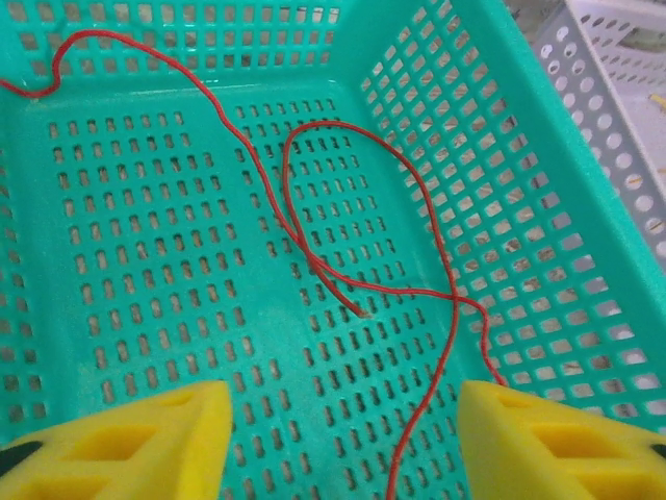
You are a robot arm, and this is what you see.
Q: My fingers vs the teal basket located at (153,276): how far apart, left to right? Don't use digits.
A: left nine centimetres
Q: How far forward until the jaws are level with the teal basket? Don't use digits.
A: ten centimetres
